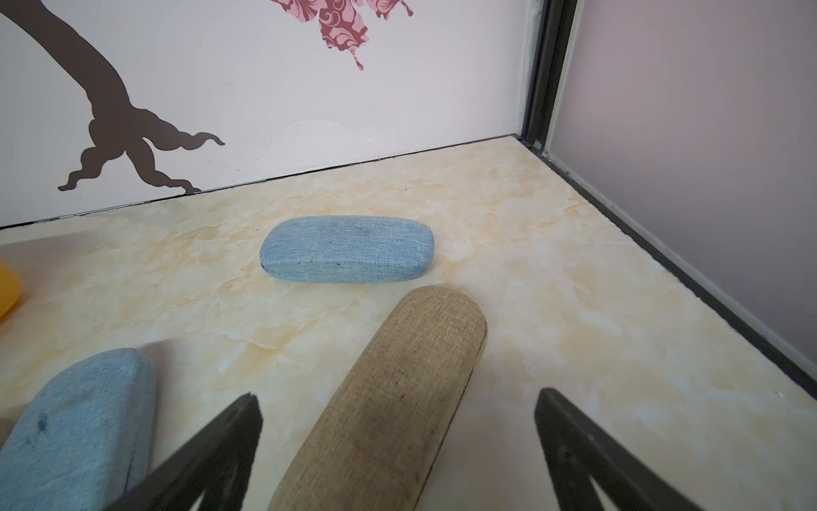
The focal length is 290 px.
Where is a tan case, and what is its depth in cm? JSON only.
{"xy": [420, 344], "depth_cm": 18.0}
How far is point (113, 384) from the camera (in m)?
0.185
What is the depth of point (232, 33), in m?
0.365
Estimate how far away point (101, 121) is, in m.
0.394
